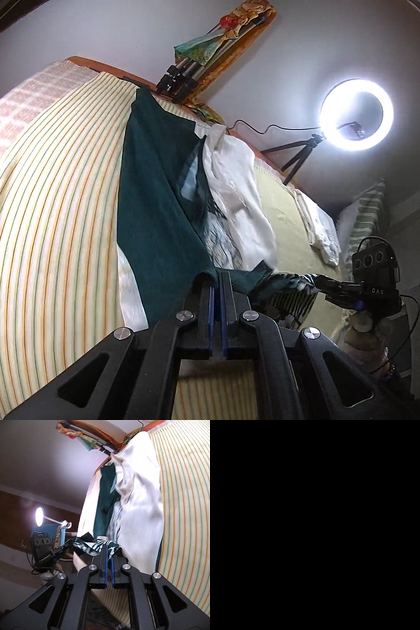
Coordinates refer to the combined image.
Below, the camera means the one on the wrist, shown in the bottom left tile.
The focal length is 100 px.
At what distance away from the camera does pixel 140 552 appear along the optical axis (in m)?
0.160

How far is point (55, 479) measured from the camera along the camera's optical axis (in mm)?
844

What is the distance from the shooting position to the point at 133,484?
0.728 ft

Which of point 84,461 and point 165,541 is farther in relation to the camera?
point 84,461

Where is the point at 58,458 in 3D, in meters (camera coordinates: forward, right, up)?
(0.536, -0.331, 0.464)

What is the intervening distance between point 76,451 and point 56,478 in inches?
18.32

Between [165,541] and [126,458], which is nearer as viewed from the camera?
[165,541]

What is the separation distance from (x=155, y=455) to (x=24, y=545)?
1810 millimetres

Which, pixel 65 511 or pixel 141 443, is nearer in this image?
pixel 141 443

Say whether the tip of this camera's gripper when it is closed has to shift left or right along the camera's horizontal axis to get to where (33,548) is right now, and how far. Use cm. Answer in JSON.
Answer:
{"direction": "left", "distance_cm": 22.6}

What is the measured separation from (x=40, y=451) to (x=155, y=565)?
0.828 m

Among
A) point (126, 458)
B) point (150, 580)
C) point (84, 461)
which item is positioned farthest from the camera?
point (84, 461)

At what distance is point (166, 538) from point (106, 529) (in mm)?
172

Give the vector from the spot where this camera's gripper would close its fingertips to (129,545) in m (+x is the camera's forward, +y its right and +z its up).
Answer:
(0.057, 0.045, -0.006)

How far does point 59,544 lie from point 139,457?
79.3cm

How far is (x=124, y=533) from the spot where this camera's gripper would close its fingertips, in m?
0.088

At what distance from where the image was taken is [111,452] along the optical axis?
1.331ft

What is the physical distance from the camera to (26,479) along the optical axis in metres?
0.831

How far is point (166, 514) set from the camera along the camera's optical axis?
0.138m

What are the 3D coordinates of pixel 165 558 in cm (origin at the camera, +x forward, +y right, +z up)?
(12.2, 8.9, -5.0)

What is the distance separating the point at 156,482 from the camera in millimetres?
158

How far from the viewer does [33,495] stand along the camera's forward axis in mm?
1303

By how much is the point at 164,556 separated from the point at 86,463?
2.262 ft

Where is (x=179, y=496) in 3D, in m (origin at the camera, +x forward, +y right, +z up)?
(0.122, 0.118, 0.044)

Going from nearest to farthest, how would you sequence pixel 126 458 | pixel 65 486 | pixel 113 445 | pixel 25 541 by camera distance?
pixel 126 458
pixel 113 445
pixel 65 486
pixel 25 541

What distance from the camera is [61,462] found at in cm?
58.4

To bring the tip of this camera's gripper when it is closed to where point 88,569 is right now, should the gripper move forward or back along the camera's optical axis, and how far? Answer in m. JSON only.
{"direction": "back", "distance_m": 0.054}
